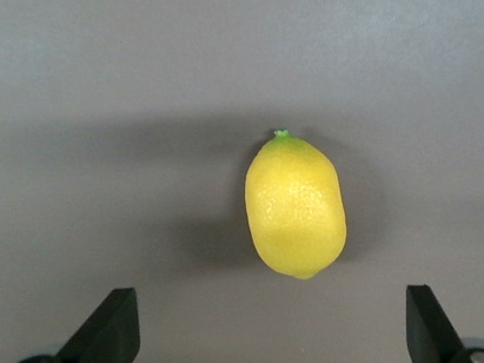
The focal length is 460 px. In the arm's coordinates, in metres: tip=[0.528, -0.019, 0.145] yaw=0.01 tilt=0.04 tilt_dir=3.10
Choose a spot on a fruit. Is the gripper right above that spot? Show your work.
Fruit: at (297, 206)
Going straight down, the gripper lands at: (289, 216)
Error right in the picture ~ 0.005 m
Error up in the picture ~ 0.005 m
Picture right, in the arm's axes = (cos(yaw), sin(yaw)) = (cos(0.01), sin(0.01)) = (1.000, 0.010)
Picture up, in the arm's axes = (-sin(yaw), cos(yaw)) = (-0.010, 1.000)
Move = error right * picture right + error up * picture up = 0.005 * (1.000, 0.010) + 0.005 * (-0.010, 1.000) = (0.005, 0.005) m
New position = tip + move = (0.528, -0.019) + (0.005, 0.005) = (0.533, -0.014) m
Length of the move = sqrt(0.005**2 + 0.005**2) = 0.007 m
Lined up (within 0.02 m)? 0.007 < 0.02, so yes
